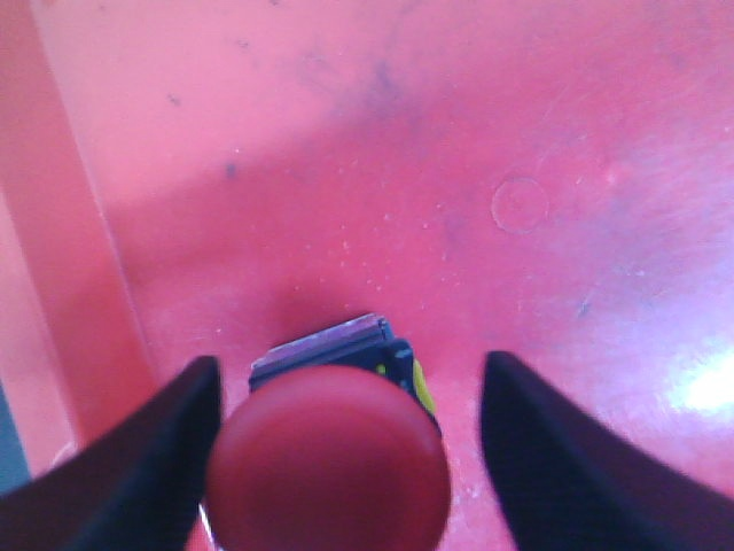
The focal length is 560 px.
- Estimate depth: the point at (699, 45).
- 17.1 centimetres
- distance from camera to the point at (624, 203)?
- 17.0 centimetres
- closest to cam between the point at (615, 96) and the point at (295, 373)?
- The point at (295, 373)
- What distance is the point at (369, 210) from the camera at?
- 17.0 centimetres
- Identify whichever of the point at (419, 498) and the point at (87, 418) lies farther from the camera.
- The point at (87, 418)
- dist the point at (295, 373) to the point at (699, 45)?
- 15.6 centimetres
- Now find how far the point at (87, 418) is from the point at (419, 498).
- 9.0 centimetres
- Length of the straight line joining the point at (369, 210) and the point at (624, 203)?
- 7.6 centimetres
